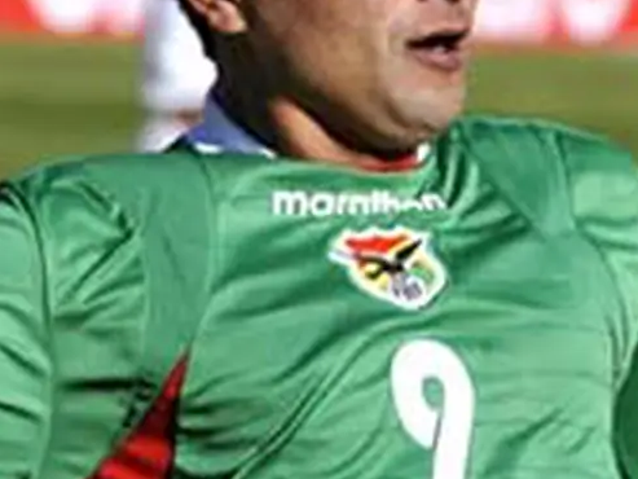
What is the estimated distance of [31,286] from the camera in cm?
501

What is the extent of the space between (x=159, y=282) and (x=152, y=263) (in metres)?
0.02

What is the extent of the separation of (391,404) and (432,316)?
0.13 m

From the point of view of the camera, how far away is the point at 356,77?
208 inches

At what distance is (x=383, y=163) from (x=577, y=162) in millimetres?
248

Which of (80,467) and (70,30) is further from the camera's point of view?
(70,30)

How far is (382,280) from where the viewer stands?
5.25 metres

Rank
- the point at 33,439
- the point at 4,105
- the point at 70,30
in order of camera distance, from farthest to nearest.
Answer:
the point at 70,30, the point at 4,105, the point at 33,439

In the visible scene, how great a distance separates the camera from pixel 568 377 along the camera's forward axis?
17.2 ft

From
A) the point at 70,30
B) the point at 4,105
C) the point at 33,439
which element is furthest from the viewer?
the point at 70,30

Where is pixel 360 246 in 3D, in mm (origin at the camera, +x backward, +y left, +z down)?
(-5266, -45, 8)

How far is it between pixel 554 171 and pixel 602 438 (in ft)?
1.14

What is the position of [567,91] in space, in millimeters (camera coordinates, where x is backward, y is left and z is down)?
(-30049, -1543, -920)

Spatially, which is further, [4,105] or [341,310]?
[4,105]

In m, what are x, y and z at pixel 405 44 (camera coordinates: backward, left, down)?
(-5.26, -0.09, -0.21)

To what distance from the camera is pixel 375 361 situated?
518 centimetres

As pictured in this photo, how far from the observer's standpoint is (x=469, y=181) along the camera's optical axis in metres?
5.42

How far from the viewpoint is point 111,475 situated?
16.9 feet

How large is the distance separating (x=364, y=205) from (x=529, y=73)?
26.6 meters

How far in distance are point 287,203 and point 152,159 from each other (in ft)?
0.51

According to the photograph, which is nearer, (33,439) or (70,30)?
(33,439)

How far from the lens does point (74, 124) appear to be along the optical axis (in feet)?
87.1

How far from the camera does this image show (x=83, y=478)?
16.8ft
